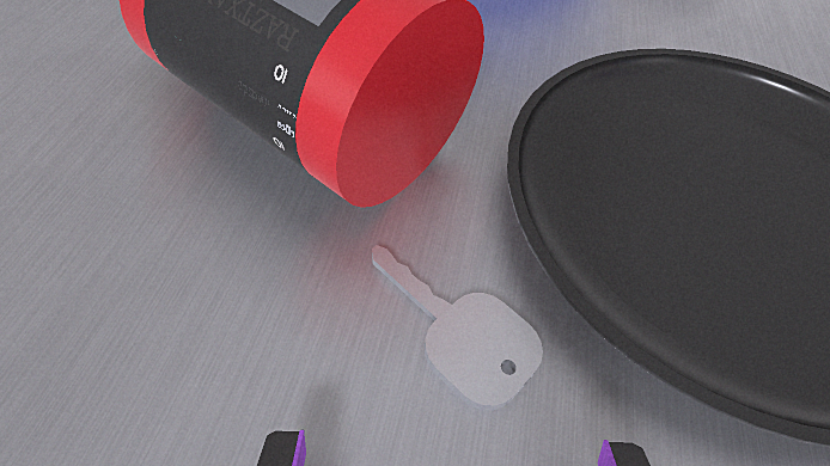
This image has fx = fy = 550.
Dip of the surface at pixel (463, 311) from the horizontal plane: 0 degrees
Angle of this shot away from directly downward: 35 degrees
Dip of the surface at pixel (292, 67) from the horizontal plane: 54 degrees
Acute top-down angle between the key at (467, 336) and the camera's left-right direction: 44 degrees
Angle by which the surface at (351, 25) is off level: 27 degrees
